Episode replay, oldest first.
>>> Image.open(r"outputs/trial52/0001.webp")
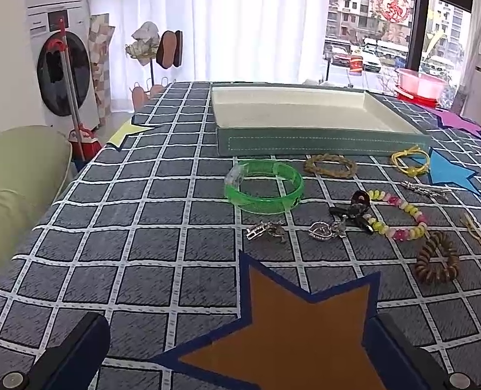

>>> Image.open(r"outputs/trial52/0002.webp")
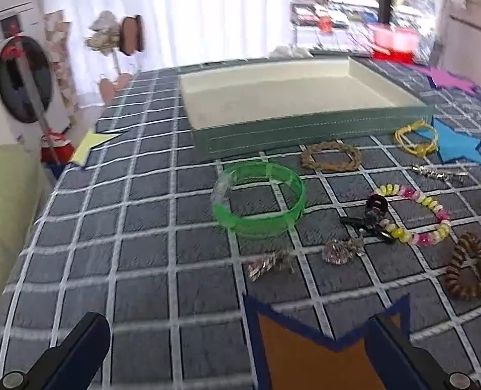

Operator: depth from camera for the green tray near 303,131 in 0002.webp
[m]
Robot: 0.293 metres
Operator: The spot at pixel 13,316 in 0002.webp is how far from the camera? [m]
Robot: 0.164 metres
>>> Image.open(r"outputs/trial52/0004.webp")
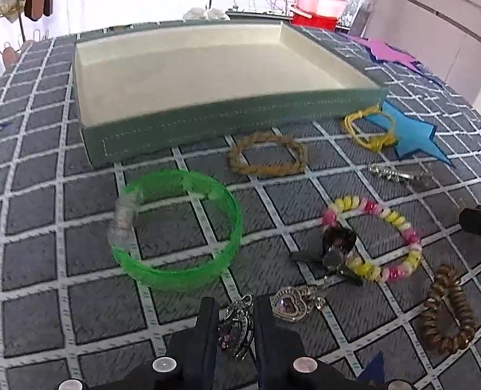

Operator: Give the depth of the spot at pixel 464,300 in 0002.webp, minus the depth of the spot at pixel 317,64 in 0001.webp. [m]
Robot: -1.729 metres
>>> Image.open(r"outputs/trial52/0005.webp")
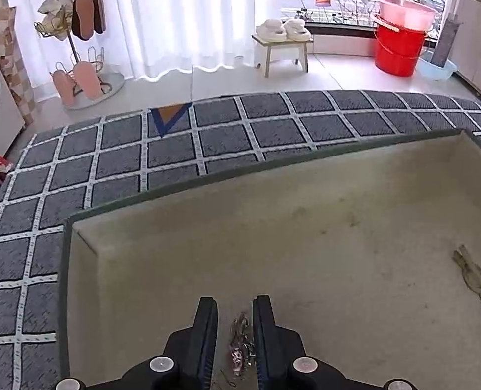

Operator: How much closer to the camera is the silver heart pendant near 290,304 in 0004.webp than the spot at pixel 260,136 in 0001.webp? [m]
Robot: 0.187 metres
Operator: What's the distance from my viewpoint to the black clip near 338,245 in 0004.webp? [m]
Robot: 0.154 metres
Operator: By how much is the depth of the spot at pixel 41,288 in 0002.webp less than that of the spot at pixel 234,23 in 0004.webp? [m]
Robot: 0.188 metres
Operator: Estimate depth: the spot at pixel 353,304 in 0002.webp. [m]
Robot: 0.167 metres
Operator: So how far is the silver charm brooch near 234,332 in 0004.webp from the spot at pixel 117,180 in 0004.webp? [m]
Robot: 0.123 metres
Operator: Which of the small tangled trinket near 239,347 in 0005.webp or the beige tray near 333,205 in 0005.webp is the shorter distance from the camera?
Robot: The small tangled trinket
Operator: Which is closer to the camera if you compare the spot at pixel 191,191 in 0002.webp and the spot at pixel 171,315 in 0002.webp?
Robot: The spot at pixel 171,315 in 0002.webp
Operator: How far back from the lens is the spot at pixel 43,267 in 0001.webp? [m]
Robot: 0.199 metres
